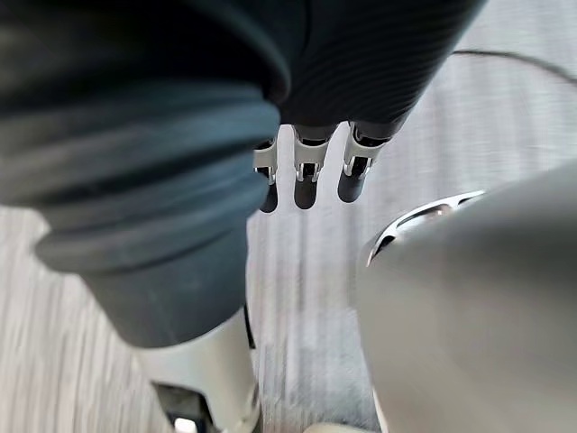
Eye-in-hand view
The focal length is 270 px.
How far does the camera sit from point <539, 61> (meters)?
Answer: About 0.468 meters.
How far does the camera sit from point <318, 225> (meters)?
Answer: About 0.603 meters.
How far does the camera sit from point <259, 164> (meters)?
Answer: About 0.149 meters.
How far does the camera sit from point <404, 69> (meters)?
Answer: About 0.078 meters.
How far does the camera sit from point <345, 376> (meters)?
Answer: About 0.537 meters.
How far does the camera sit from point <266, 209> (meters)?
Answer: About 0.185 meters.
